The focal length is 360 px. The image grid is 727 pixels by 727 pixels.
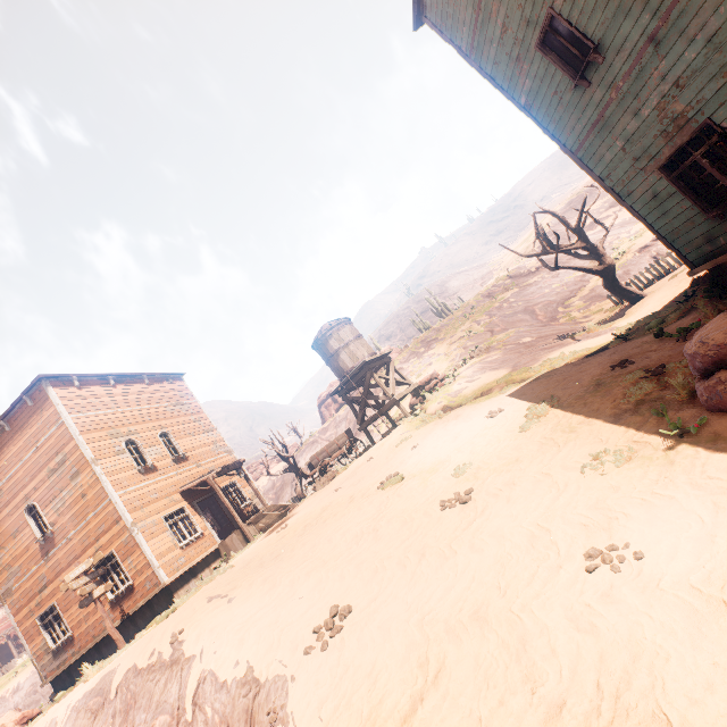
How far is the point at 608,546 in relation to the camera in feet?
12.7

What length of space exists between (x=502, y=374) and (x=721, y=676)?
1386cm

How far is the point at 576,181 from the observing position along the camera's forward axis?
239 feet

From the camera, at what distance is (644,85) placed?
6.96 m

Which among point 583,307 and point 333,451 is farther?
point 583,307

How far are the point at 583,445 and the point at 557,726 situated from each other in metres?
4.33

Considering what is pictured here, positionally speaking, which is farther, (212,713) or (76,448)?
(76,448)

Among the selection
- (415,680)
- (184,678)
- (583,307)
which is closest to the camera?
(415,680)

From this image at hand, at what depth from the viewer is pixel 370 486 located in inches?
456

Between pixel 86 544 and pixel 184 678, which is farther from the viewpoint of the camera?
pixel 86 544

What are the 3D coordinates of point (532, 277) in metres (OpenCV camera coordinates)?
(15.42, -7.84, 33.22)

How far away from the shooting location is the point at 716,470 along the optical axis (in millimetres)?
3969

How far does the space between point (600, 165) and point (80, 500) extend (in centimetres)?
2137

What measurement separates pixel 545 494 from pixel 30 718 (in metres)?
18.5

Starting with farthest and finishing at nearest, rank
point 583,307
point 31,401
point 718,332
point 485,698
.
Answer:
1. point 583,307
2. point 31,401
3. point 718,332
4. point 485,698

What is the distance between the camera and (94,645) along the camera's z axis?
14.9m

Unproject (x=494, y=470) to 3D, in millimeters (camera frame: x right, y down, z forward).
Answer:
(2637, 2157, 7305)

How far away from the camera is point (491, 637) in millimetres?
3715

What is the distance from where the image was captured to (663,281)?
53.9 ft

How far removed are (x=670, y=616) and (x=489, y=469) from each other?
462 cm

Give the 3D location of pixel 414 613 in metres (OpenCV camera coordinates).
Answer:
(0.66, 3.28, 4.76)

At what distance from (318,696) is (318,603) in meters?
1.90

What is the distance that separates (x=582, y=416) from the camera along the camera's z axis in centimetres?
720
